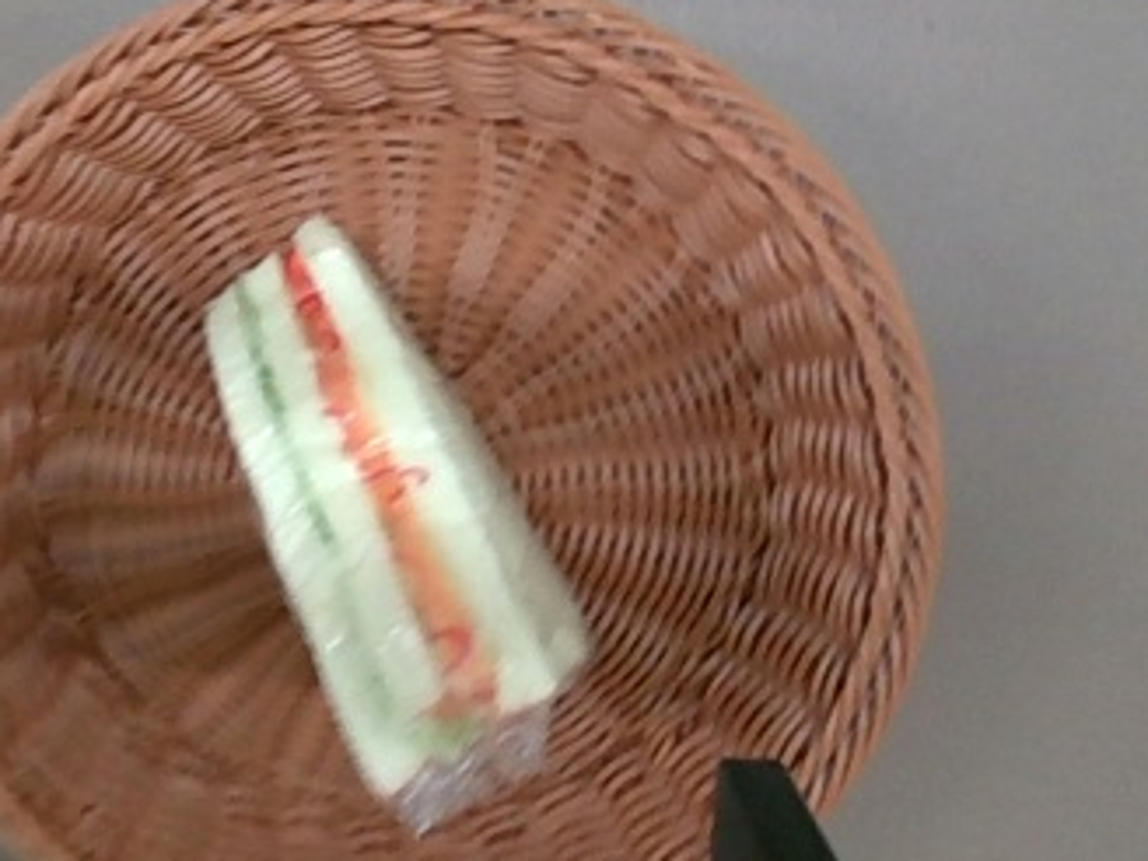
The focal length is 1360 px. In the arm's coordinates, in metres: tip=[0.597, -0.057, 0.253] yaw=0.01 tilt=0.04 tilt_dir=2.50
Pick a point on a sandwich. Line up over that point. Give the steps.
Sandwich: at (383, 519)
Where the gripper would land: (395, 468)
Gap right in the picture ≈ -0.002 m
Gap up in the picture ≈ -0.011 m
Picture right, in the arm's axes = (cos(yaw), sin(yaw)) = (cos(0.01), sin(0.01)) = (1.000, 0.010)
Picture up, in the arm's axes = (-sin(yaw), cos(yaw)) = (-0.010, 1.000)
Move = gap right * picture right + gap up * picture up = -0.002 * (1.000, 0.010) + (-0.011) * (-0.010, 1.000) = (-0.002, -0.011) m
Goal = tip + move = (0.597, -0.057) + (-0.002, -0.011) = (0.595, -0.068) m
Distance to move = sqrt((-0.002)^2 + (-0.011)^2) = 0.011 m
Lined up before the move (within 0.02 m)? 0.011 < 0.02, so yes
